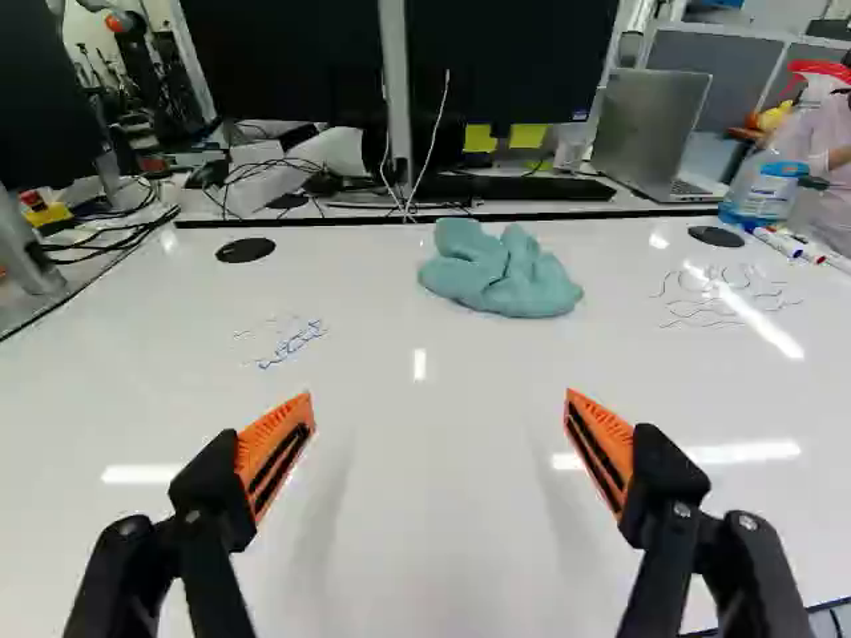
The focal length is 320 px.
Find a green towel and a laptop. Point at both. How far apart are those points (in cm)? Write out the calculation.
Green towel: at (503, 275), depth ≈ 41.2 cm
Laptop: at (652, 106), depth ≈ 64.5 cm
Offset across the image ≈ 53.3 cm
Depth offset = 64.5 − 41.2 = 23.3 cm
Straight-line distance = √(offset across the image² + depth offset²) = √(53.3² + 23.3²) = 58.2 cm
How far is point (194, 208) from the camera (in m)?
0.620
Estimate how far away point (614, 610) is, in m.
0.178
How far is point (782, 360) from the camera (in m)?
0.332
